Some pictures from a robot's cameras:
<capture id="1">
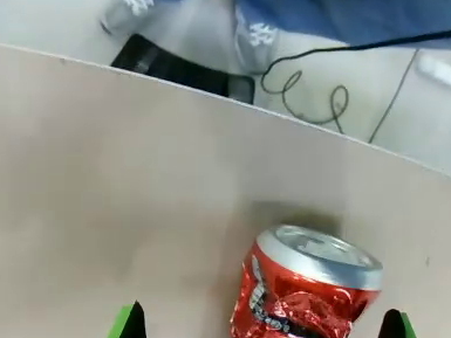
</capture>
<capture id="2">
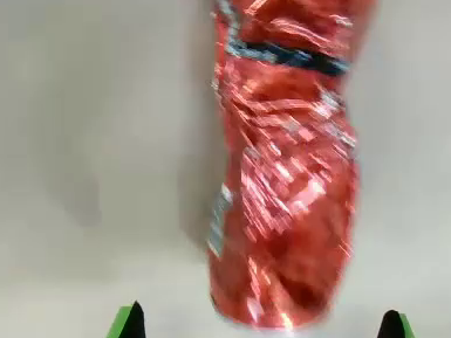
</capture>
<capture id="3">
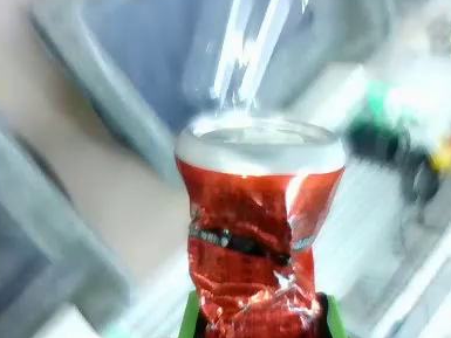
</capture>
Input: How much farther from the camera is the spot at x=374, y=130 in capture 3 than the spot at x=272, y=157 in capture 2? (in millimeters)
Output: 595 millimeters.
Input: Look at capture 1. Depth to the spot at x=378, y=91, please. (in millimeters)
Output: Roughly 1147 millimeters.
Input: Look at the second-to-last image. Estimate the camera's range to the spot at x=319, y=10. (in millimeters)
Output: Roughly 106 millimeters.
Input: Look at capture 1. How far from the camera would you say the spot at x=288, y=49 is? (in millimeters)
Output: Roughly 1039 millimeters.
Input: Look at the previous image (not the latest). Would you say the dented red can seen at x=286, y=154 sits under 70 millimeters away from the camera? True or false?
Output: False.
